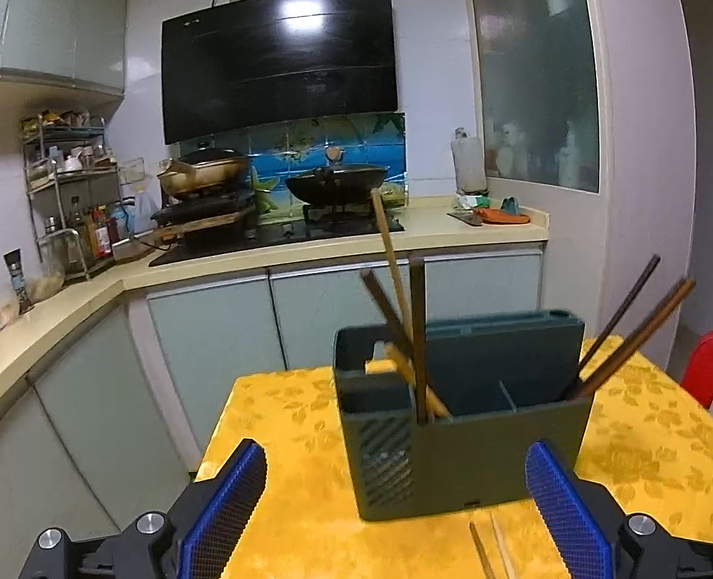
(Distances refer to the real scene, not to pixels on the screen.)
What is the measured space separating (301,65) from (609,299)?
3.941 ft

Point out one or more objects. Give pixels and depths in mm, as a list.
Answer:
- dark green utensil holder (457,437): 274 mm
- table run kitchen counters (325,254): 981 mm

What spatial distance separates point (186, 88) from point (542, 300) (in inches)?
55.03

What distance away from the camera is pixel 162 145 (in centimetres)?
136.4

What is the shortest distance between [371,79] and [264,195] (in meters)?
0.591

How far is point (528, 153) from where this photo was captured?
1.070 metres

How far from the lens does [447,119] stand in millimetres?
1414

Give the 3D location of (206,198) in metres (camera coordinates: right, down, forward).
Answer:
(-0.453, -0.282, 1.098)

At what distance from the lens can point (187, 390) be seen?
1081 millimetres

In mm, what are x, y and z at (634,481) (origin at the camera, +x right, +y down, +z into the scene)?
(283, 189, 287)

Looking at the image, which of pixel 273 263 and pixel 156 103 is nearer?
pixel 273 263

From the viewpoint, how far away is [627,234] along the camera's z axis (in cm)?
71.7

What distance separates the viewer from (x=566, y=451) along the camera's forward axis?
28.5cm

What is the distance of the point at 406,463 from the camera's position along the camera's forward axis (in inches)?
11.14

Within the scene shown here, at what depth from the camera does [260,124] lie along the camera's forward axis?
1265mm

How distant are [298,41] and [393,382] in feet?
4.392

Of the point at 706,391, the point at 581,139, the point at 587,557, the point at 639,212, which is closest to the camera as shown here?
the point at 587,557

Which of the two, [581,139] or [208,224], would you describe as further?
[208,224]
